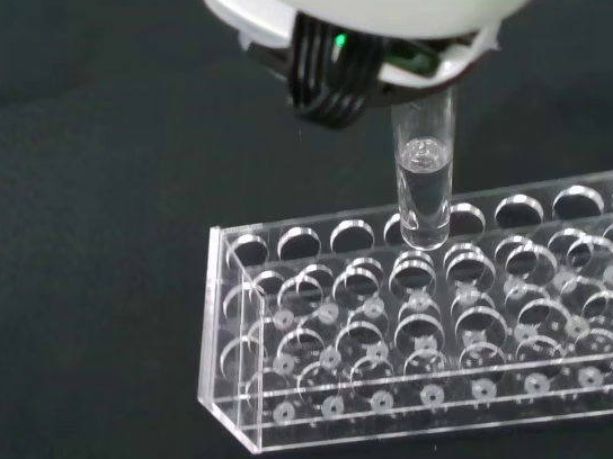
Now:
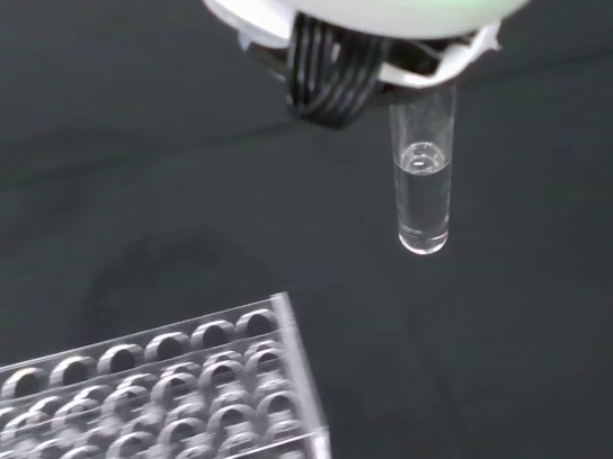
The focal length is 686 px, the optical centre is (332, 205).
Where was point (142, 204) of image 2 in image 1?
[525, 47]
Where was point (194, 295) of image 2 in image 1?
[604, 152]
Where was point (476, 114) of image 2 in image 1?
out of view
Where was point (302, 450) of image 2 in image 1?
out of view
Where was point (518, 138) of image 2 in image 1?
out of view
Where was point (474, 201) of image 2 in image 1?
out of view
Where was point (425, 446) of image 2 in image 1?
out of view
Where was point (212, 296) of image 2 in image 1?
out of view
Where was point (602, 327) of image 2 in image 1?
out of view
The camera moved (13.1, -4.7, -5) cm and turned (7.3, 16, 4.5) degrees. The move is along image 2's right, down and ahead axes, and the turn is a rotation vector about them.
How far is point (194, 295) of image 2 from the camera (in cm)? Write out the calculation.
In image 1: (604, 152)
Lens distortion: small
Without the rotation = (604, 152) rotated by (-7.3, -16, -4.5) degrees = (398, 228)
Shift in x = 398 − 194 = 204 px
Pixels from centre = 398 − 332 = 66 px
Depth = (focal length × move right − pixels from centre × move ahead) ÷ shift = (686 × 13.1 − 66 × (-5)) ÷ 204 = (8986.6 − (-330)) ÷ 204 = 9316.6 ÷ 204 = 45.7 cm
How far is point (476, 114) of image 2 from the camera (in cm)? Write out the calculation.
In image 1: out of view, so can't triangulate
Estimated depth ≈ 58.0 cm
